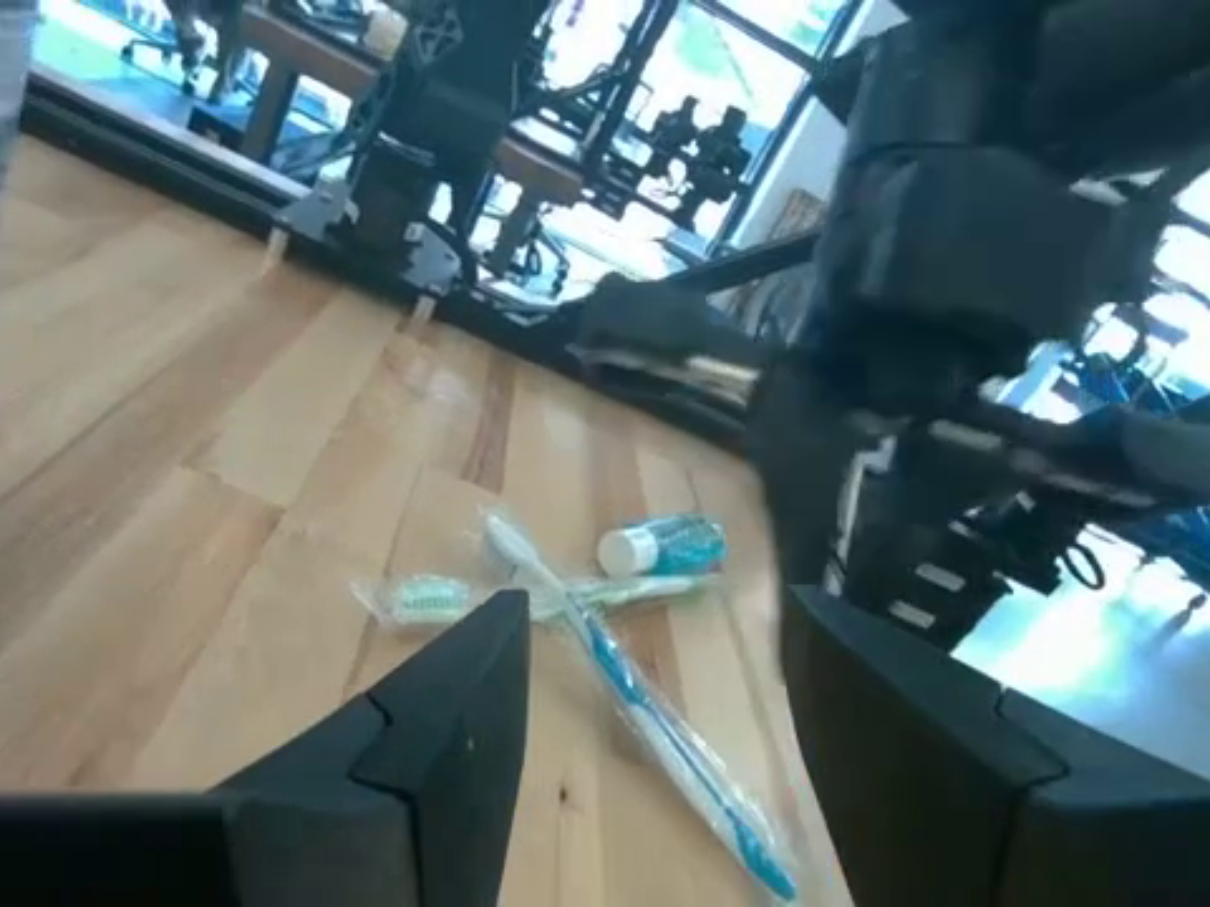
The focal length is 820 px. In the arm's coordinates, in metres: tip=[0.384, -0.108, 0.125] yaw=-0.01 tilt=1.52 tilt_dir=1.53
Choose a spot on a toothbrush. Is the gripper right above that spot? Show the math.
Toothbrush: pixel (676, 747)
Spot straight below the gripper: below the image
Error right in the image ≈ 0.094 m
Error up in the image ≈ 0.147 m
Image right, in the arm's axes = (cos(yaw), sin(yaw)) = (cos(-0.01), sin(-0.01)) = (1.000, -0.010)
Image up, in the arm's axes = (-sin(yaw), cos(yaw)) = (0.010, 1.000)
Move = error right × image right + error up × image up = 0.094 × (1.000, -0.010) + 0.147 × (0.010, 1.000) = (0.095, 0.146) m
New position = tip + move = (0.384, -0.108) + (0.095, 0.146) = (0.479, 0.038) m
Distance to move = √(0.095² + 0.146²) = 0.174 m
Lined up (within 0.02 m)? 0.174 ≥ 0.02, so no
